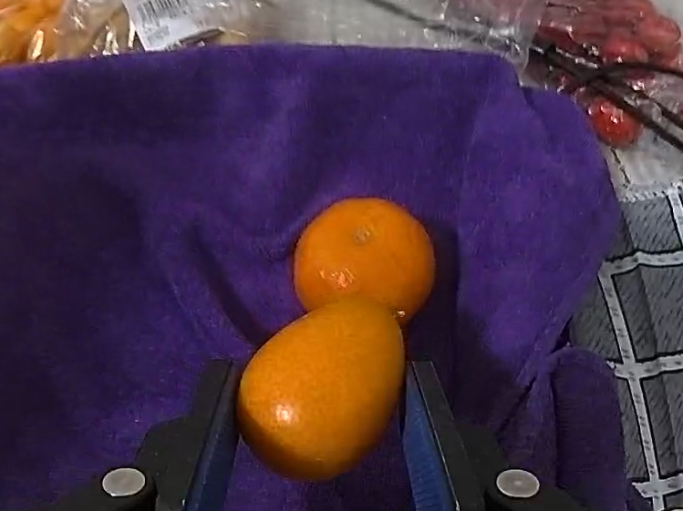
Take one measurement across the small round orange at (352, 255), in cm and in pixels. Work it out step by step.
True size ≈ 4.0 cm
Endpoints: (295, 248), (435, 266)
Apparent size = √((435 − 295)² + (266 − 248)²) = 141 px
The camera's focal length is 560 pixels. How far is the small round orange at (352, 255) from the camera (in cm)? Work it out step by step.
Distance from the camera = focal length × true size ÷ apparent size = 560 × 4.0 ÷ 141 = 15.9 cm
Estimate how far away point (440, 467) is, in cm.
8.0
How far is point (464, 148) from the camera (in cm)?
19.1
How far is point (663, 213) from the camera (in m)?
0.183
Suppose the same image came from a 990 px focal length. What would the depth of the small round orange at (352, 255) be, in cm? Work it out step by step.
Distance from the camera = focal length × true size ÷ apparent size = 990 × 4.0 ÷ 141 = 28.1 cm
